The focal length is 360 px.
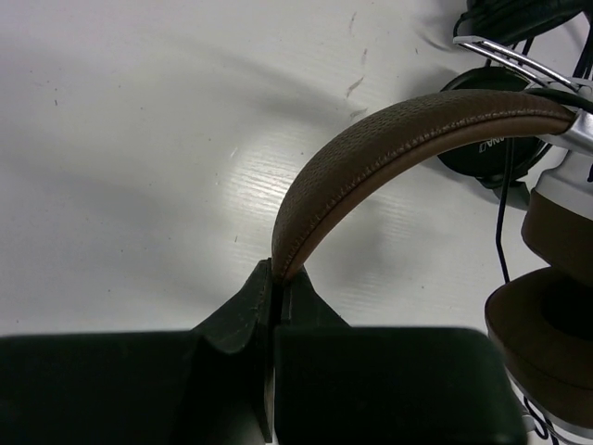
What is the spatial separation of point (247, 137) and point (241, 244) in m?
0.067

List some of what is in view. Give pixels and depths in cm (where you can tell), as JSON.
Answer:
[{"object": "brown headband", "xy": [389, 148], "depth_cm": 10.0}, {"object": "thin black cable", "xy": [500, 222]}]

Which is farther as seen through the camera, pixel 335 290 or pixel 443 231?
pixel 443 231

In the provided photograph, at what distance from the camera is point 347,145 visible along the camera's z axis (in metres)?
0.109

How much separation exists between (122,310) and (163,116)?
11.7 cm

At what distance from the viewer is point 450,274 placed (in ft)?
0.955

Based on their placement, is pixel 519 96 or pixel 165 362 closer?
pixel 165 362

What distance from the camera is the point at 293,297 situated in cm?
10.1

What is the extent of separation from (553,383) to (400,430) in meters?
0.151

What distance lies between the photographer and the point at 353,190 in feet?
0.331

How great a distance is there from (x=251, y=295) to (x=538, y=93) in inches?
4.16

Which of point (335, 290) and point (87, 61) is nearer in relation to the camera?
point (87, 61)

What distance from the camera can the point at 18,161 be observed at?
188mm

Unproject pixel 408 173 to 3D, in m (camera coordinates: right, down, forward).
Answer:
(0.078, -0.036, 0.263)

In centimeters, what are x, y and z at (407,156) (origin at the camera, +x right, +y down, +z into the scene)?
(2.9, -1.8, 9.9)

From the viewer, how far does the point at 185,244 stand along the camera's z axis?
222mm

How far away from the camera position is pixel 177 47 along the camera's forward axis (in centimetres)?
20.3

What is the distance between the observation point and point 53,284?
203 mm
